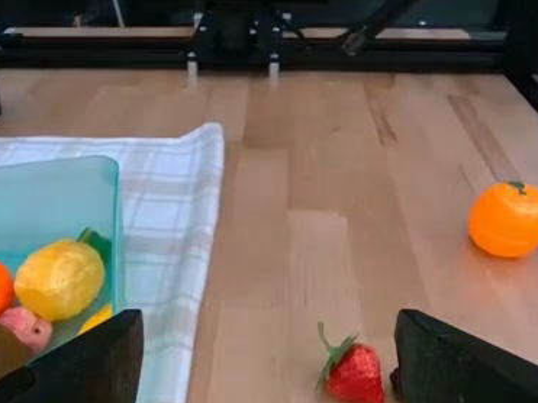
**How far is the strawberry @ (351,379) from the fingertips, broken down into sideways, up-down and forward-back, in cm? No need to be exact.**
To bring the fingertips to the strawberry @ (351,379), the gripper must move 5cm to the right, 9cm down and 12cm forward.

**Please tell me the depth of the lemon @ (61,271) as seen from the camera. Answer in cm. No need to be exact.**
The depth of the lemon @ (61,271) is 28cm.

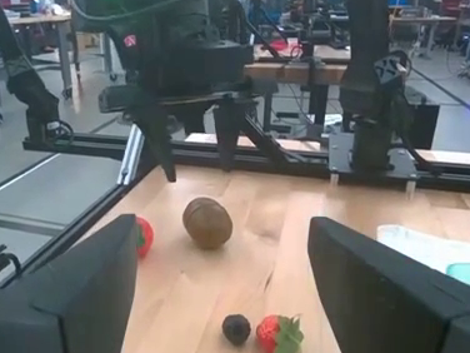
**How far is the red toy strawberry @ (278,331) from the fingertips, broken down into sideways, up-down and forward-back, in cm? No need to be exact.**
To bring the fingertips to the red toy strawberry @ (278,331), the gripper must move 6cm to the right, 17cm down and 15cm forward.

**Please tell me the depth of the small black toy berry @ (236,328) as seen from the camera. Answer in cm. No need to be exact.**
The depth of the small black toy berry @ (236,328) is 33cm.

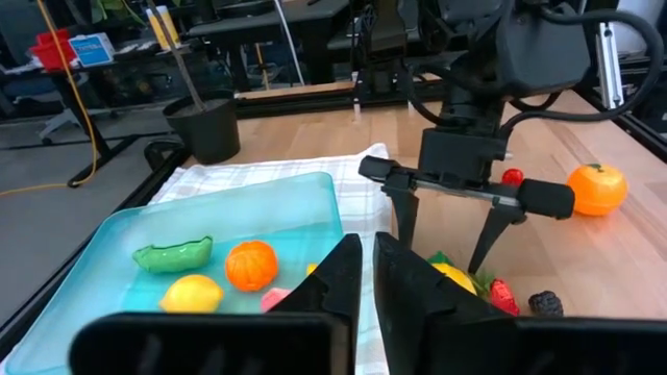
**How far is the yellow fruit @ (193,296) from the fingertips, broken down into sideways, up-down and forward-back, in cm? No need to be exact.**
To bring the fingertips to the yellow fruit @ (193,296), the gripper must move 14cm to the left, 14cm down and 15cm forward.

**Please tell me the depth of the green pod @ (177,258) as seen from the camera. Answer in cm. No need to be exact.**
The depth of the green pod @ (177,258) is 36cm.

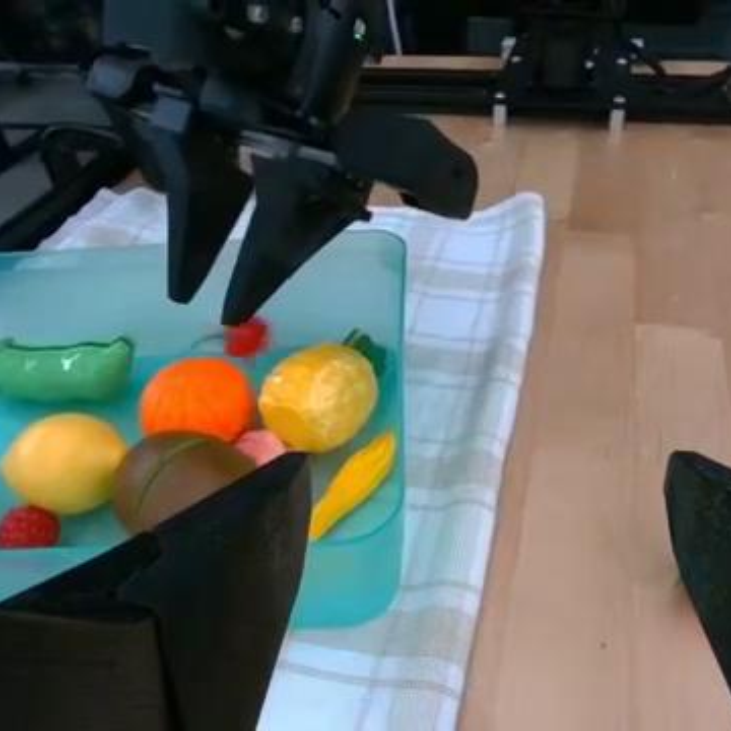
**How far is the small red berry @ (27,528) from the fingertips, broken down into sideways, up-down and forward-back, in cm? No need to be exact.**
To bring the fingertips to the small red berry @ (27,528), the gripper must move 17cm to the left, 9cm down and 13cm forward.

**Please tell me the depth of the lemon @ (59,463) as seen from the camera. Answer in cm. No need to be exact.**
The depth of the lemon @ (59,463) is 27cm.

